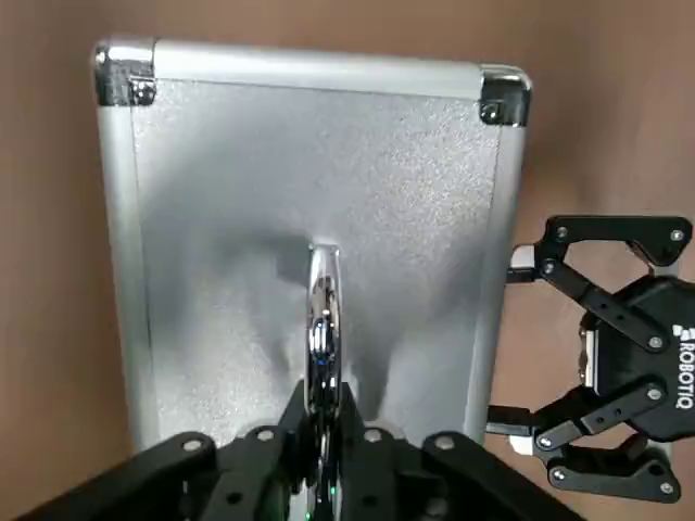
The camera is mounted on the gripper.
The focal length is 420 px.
What distance separates pixel (148, 426) from the camera, in inches? Number only.
Answer: 6.7
Compute the depth of pixel (332, 441) in camera coordinates. [inches] Number only.
Answer: 5.0
depth from camera for pixel (97, 129)
[inches] Number only.
Answer: 11.0
What is the distance between the camera and pixel (289, 117), in inches? Number only.
Answer: 5.6
